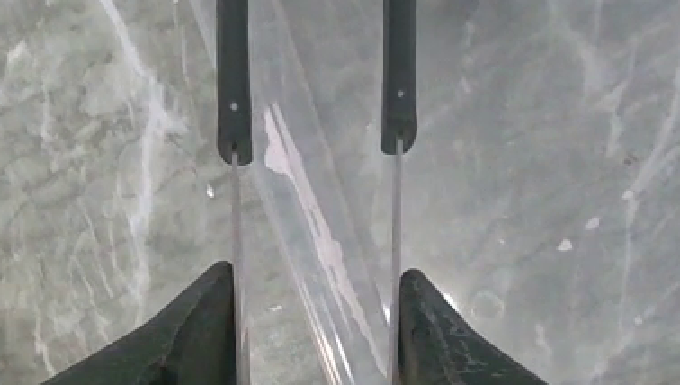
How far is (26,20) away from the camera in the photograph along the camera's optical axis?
9.01 inches

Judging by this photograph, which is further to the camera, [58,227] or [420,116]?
[58,227]

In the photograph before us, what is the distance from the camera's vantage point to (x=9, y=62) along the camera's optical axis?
234 millimetres

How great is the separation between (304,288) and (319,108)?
60mm

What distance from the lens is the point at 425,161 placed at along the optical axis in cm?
23.3

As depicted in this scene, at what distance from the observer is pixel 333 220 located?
0.794ft

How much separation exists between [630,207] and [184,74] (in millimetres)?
139

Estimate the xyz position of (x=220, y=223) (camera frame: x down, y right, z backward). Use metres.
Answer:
(0.010, -0.038, -0.246)

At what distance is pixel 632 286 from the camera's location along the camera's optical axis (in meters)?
0.241

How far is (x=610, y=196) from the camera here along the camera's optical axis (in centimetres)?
23.2

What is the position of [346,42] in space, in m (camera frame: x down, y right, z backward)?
(-0.043, 0.002, -0.223)

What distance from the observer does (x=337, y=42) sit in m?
0.223

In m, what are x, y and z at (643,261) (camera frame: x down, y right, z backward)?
(0.021, 0.094, -0.238)

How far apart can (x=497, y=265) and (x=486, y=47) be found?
6.8 cm

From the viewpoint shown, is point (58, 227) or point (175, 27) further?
point (58, 227)

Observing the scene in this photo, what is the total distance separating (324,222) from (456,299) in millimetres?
49

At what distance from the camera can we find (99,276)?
0.841 ft

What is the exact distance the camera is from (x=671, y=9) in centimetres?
21.2

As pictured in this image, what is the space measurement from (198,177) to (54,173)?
0.152 ft

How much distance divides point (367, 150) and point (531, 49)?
0.056 m
